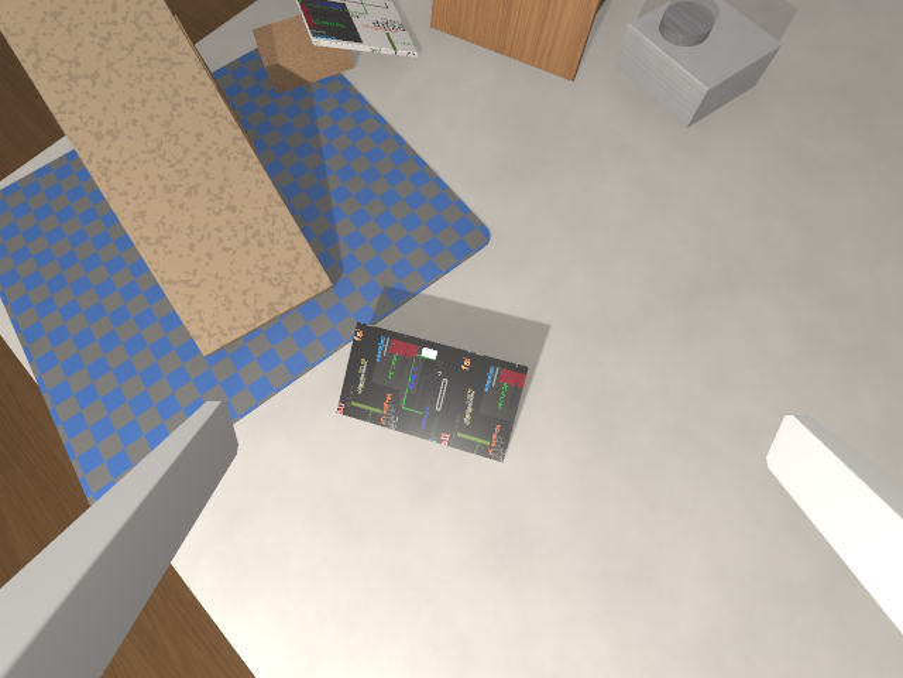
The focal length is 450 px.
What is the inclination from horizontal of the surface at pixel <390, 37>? 25 degrees
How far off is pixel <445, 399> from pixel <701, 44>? 31.8 centimeters
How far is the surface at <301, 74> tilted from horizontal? 90 degrees
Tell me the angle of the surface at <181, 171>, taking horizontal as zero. 23 degrees
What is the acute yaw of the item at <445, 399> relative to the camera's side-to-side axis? 17 degrees
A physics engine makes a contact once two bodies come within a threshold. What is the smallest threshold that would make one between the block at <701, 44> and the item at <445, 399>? 23.8 centimeters
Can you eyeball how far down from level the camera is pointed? 70 degrees
